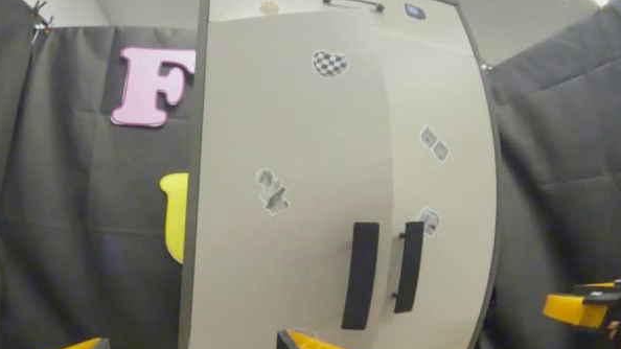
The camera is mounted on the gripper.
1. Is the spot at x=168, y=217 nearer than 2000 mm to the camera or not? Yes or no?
Yes
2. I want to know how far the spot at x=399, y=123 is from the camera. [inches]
22.3 in
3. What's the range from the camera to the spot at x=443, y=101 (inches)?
23.4 in
